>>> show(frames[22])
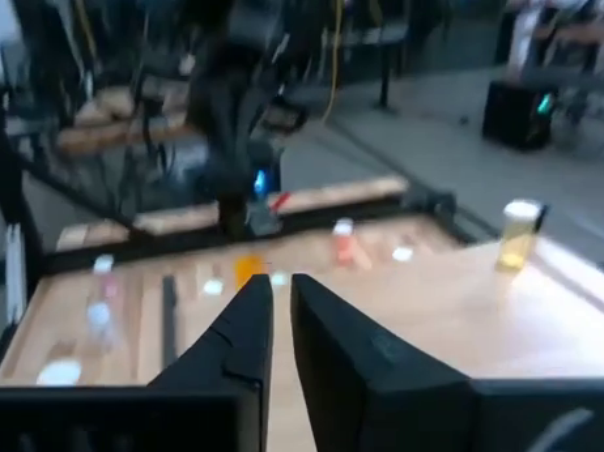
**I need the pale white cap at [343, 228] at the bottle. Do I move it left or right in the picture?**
Right

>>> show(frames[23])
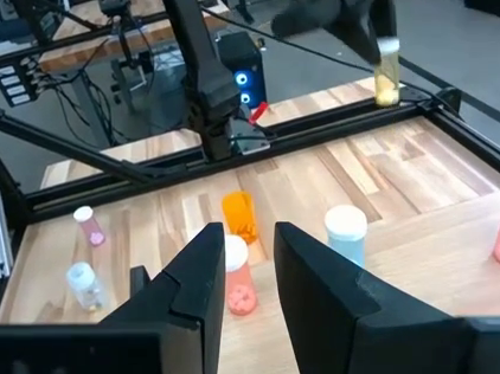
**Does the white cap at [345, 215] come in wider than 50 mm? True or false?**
False

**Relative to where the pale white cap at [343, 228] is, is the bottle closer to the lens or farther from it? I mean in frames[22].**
Closer

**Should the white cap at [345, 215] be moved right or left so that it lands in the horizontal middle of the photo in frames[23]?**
Left

